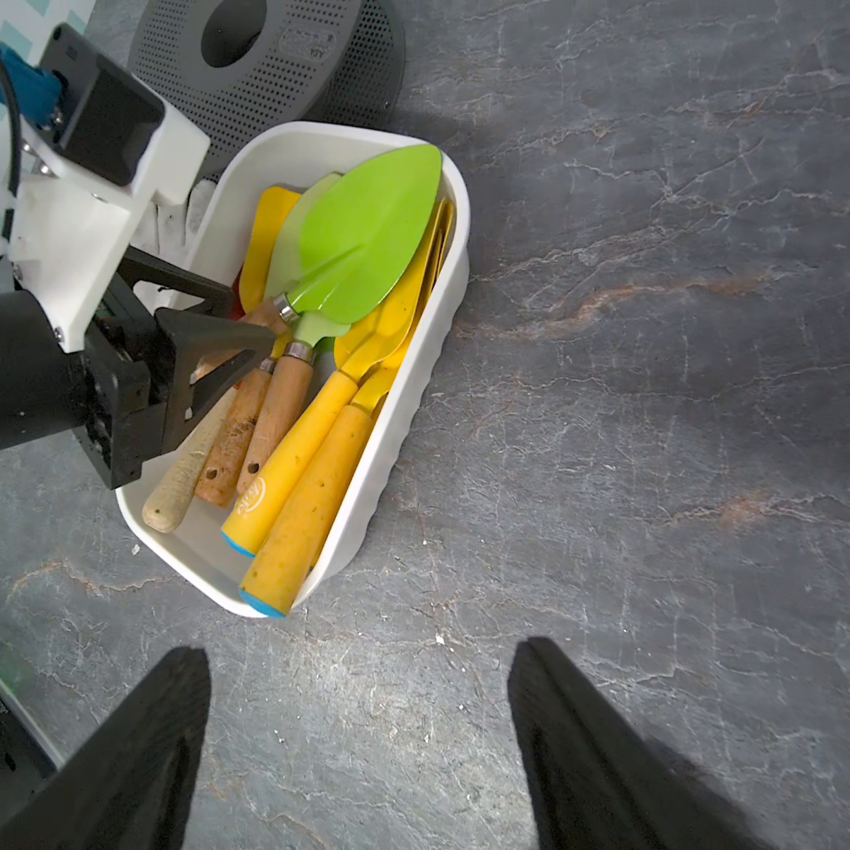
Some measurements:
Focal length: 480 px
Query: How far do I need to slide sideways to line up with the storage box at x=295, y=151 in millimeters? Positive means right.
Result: -41
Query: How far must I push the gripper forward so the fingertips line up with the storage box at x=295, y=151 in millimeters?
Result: 260
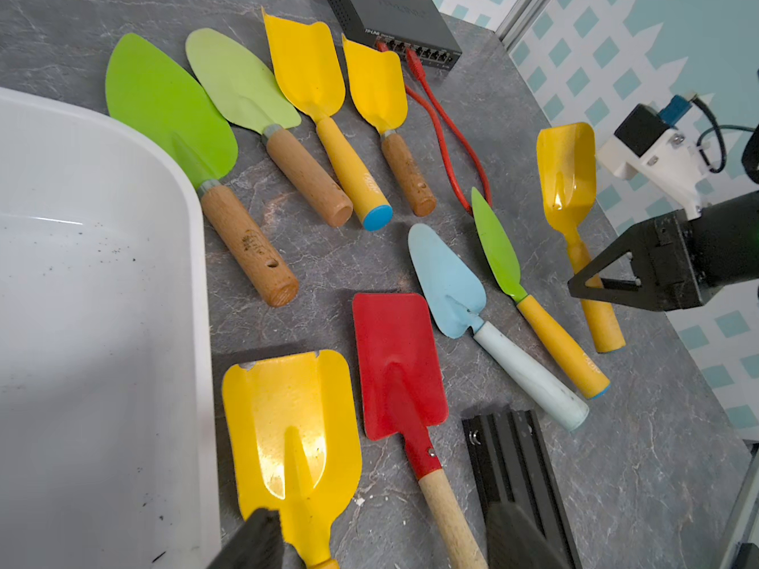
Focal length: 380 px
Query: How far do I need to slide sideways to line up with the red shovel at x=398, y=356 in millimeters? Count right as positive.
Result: 14
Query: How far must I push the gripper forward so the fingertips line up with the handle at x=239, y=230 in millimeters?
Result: 157
